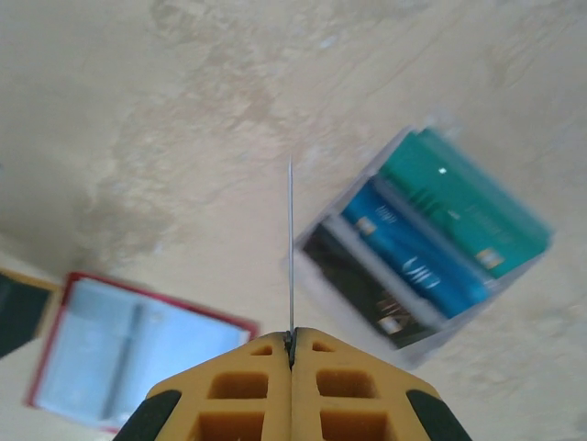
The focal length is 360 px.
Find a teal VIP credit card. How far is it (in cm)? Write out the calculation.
Location: (461, 201)
Edge pixels: (398, 147), (529, 259)
Apparent span = √((529 - 398)² + (259 - 147)²) = 172 px
Real span ≈ 9.2 cm
Depth = focal length · real span / apparent span = 360 · 9.2 / 172 = 19.3 cm
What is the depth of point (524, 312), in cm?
24.5
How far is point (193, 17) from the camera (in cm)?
31.7
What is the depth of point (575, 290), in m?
0.243
